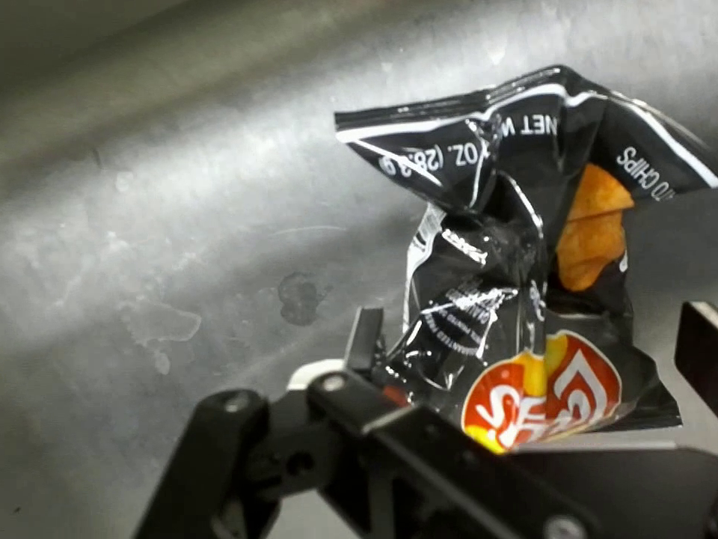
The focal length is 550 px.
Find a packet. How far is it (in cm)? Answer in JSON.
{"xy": [528, 156], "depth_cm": 14.6}
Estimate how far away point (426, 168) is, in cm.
15.1
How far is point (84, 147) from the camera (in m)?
0.22
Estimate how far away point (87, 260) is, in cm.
23.3
